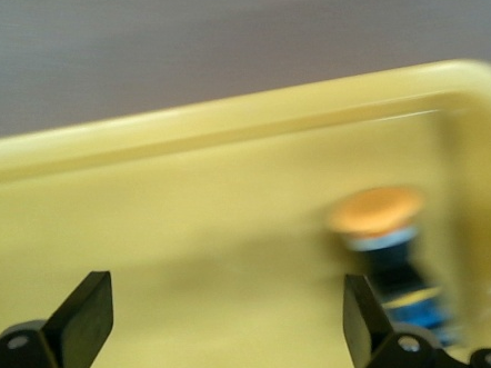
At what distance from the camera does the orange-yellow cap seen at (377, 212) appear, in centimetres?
It's 20.1cm away.

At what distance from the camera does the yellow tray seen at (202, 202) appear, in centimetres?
It's 22.5cm away.

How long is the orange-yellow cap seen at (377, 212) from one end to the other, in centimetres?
5.0cm, roughly.

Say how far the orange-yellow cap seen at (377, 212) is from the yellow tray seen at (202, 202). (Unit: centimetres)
I'd say 8.8cm.

